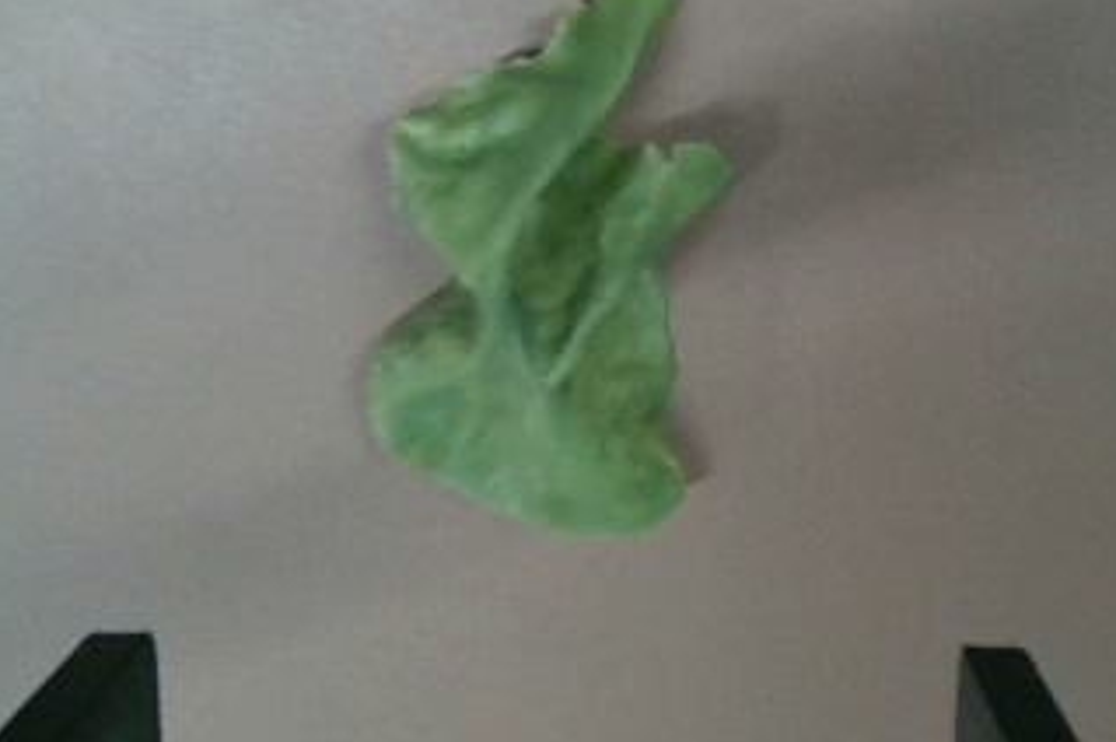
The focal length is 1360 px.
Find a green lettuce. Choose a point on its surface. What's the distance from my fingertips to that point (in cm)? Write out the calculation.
Where the fingertips would meet: at (559, 713), depth ~ 16.4 cm
Green lettuce: at (519, 379), depth ~ 27.8 cm
Ahead = object depth - fingertip depth = 27.8 - 16.4 = 11.4 cm
Right of the fingertips ~ -1.5 cm
Down from the fingertips ~ -2.6 cm
Straight-line distance = sqrt(ahead**2 + right**2 + down**2) = sqrt(11.4**2 + (-1.5)**2 + (-2.6)**2) = 11.8 cm
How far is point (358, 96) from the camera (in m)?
0.299
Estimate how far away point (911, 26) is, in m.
0.295
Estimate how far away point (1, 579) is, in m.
0.327
